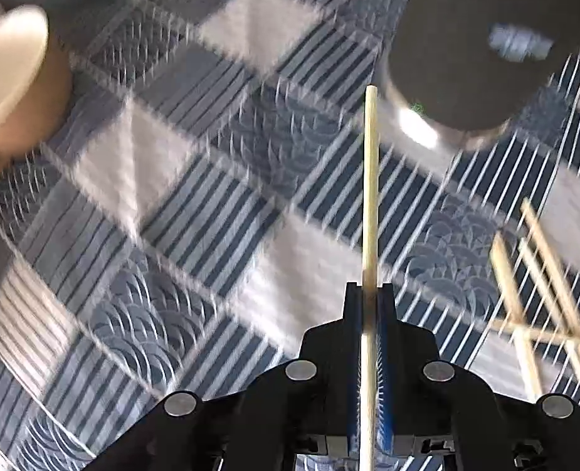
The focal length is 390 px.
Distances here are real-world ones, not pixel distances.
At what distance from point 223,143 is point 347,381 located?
0.218 metres

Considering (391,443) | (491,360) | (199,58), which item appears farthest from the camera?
(199,58)

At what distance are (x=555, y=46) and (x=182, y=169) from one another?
0.833 ft

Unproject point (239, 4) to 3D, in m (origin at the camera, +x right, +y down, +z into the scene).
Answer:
(-0.053, -0.199, 0.292)

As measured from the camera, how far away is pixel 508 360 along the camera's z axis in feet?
0.784

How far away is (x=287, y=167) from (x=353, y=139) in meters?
0.053

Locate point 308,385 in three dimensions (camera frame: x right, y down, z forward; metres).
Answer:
(0.003, 0.033, 0.081)

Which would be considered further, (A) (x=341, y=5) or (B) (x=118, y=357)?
(A) (x=341, y=5)

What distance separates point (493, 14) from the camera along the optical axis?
0.510 ft

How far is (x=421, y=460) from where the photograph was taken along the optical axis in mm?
227

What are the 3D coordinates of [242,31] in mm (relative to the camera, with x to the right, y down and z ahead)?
(-45, -167, 287)

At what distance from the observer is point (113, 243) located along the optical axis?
254 mm

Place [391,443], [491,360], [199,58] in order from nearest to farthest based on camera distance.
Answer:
1. [391,443]
2. [491,360]
3. [199,58]

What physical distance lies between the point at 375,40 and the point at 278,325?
237 millimetres

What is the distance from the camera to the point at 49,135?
26.3 centimetres

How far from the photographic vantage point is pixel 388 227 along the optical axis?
0.258 metres

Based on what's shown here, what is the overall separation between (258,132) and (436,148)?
134mm

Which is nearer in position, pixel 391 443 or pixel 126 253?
pixel 391 443

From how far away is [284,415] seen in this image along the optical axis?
0.236ft

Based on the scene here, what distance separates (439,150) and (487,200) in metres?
0.054

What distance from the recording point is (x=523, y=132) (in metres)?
0.272

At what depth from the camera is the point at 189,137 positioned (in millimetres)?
269
